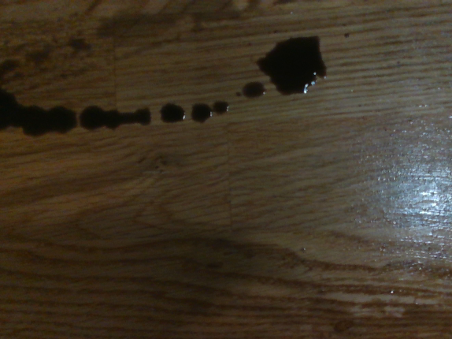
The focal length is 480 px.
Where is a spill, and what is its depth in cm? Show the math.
Location: (292, 63)
Endpoints: (271, 80), (319, 47)
Apparent size = √((319 − 271)² + (80 − 47)²) = 58 px
Actual size ≈ 2.6 cm
Depth = focal length × actual size / apparent size = 480 × 2.6 / 58 = 21.5 cm
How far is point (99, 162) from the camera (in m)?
0.214
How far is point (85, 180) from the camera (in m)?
0.214
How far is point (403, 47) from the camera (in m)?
0.215
